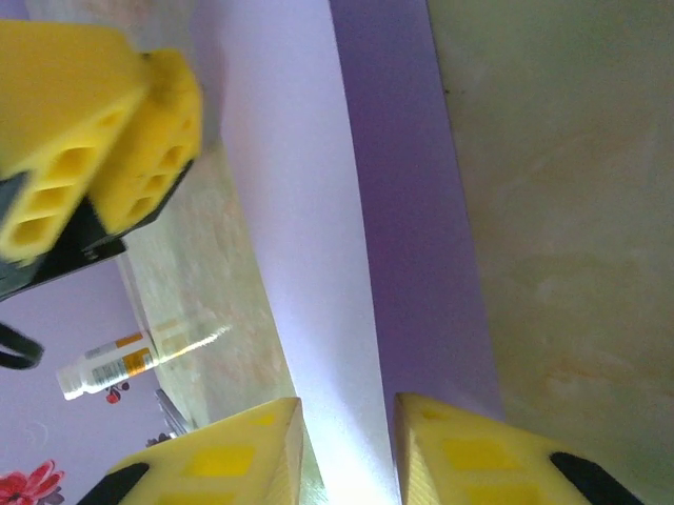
(1) Camera-wise, the point at [84, 195] or the point at [112, 135], which is closer?
Solution: The point at [112, 135] is closest.
(2) In three-dimensional space, how far apart are the point at [84, 195] and the point at [597, 441] (cm)?
Solution: That's roughly 15.9 centimeters.
(3) The point at [112, 135] and the point at [50, 415]: distance (cm)?
Solution: Around 66.9 centimeters.
(4) Depth estimate for the point at [319, 208], please. Give it in cm.
Solution: Depth: 11.9 centimeters.
(5) Tell me the distance from the viewpoint to the point at [240, 355]. Give it in cm.
Solution: The point at [240, 355] sits about 24.0 centimeters away.
(6) If you measured from the camera, would the point at [597, 441] or the point at [50, 415] be closer?
Solution: Going with the point at [597, 441].
(7) Range to the point at [407, 265] (cm)?
Solution: The depth is 9.9 centimeters.
